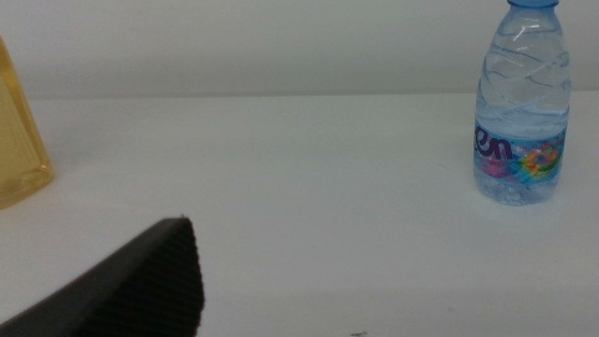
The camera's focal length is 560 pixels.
In the pointing direction, the distance still to close between the jaws and the yellow bottle located at column 11, row 126 is 12.1 inches.
For alignment with the yellow bottle located at column 11, row 126, the direction of travel is left.
